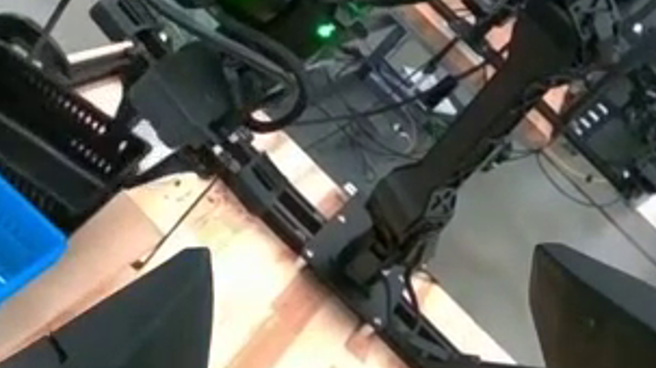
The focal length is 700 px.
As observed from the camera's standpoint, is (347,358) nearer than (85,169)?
No

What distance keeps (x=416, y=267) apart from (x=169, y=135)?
1.473 feet

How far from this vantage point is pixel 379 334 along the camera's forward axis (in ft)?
2.726

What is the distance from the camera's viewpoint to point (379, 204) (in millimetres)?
794

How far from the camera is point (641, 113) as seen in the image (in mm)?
2903

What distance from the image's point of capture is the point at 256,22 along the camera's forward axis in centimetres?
43.4

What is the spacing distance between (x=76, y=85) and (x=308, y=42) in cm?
42.3

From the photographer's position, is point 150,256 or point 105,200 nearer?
point 105,200

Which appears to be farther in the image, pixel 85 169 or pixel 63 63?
pixel 63 63

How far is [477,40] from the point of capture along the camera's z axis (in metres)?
2.127

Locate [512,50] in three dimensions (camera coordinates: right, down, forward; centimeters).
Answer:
(16.8, -12.3, 64.4)

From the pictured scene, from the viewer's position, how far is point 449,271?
3084 millimetres

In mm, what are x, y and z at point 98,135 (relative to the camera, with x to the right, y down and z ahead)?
(-191, -41, 577)

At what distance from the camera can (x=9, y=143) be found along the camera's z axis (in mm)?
584

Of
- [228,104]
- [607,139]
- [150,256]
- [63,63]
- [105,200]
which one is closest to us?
[228,104]

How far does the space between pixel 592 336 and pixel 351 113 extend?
2.884 m

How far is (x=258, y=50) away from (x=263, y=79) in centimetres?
2.1

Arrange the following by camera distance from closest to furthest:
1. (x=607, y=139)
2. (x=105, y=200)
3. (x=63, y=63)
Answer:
(x=105, y=200) → (x=63, y=63) → (x=607, y=139)

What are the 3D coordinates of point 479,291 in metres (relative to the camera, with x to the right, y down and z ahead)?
(0.665, 0.470, 3.139)

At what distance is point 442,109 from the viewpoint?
3.204 meters

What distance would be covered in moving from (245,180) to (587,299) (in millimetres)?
764

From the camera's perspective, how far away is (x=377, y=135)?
3006 mm

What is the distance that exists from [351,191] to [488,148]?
33.7 cm
